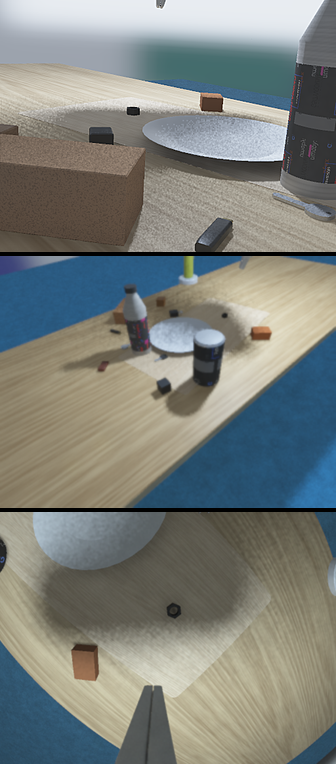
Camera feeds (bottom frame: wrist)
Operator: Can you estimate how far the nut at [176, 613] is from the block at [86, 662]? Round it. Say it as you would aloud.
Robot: Fifteen centimetres
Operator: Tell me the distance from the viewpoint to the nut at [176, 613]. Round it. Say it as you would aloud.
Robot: Twenty-seven centimetres
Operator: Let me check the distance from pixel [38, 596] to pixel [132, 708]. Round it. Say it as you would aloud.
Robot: Twenty-six centimetres
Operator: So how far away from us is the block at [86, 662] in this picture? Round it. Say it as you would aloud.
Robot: Twenty-six centimetres
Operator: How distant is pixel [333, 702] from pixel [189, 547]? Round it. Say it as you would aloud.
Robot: Sixty-seven centimetres
